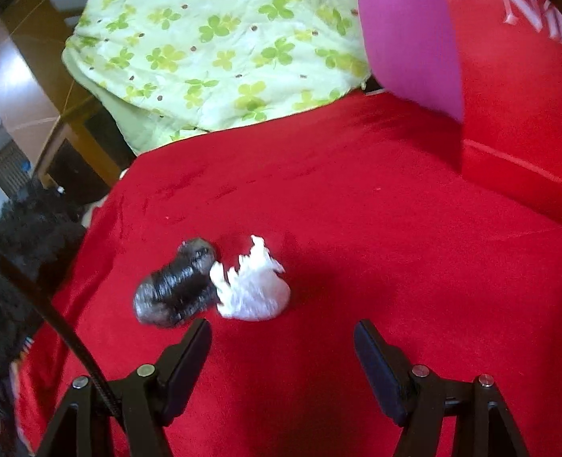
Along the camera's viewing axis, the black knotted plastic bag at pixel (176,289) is 226 millimeters out.
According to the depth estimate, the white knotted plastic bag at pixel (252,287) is 171 millimeters from the camera.
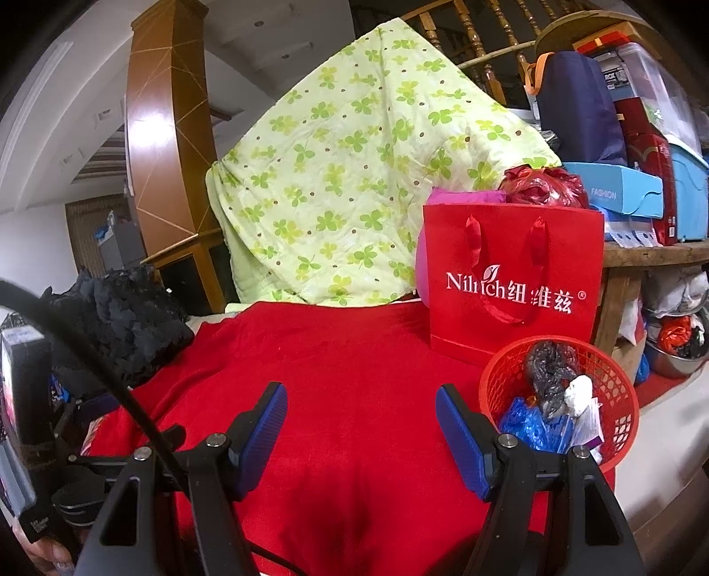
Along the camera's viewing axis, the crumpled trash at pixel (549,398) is 289 millimeters out.
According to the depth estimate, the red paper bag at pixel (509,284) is 423 millimeters from the camera.
